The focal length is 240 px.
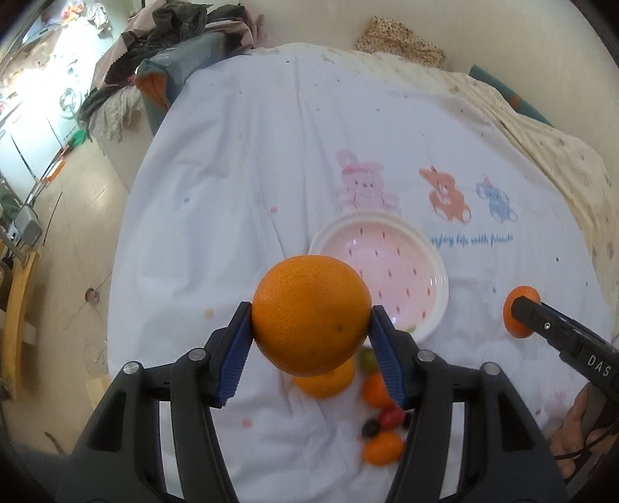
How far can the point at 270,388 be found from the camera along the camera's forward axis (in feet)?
0.696

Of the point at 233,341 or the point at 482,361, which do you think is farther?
the point at 482,361

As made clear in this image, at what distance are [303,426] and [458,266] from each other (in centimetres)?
31.7

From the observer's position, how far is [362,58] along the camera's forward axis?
790mm

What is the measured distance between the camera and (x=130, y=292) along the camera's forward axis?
238mm

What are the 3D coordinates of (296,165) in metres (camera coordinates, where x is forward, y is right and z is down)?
(0.386, -0.025, -0.141)

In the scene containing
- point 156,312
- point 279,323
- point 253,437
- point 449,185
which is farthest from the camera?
point 449,185

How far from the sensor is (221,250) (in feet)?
0.924

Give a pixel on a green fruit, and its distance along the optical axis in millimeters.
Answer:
(368, 357), 239 millimeters

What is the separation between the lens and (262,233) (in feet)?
1.008

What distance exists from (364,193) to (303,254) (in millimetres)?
160

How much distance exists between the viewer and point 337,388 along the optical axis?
20.0 cm

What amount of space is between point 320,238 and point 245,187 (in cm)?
13.9

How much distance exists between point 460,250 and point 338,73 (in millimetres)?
670

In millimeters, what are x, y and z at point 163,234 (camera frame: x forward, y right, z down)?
(278, -199, -18)

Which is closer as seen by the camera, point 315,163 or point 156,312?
point 156,312

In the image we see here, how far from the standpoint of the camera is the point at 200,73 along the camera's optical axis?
365 mm

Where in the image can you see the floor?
(58,240)

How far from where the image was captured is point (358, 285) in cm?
11.3

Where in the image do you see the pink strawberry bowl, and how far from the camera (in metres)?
(439, 305), 0.278 metres
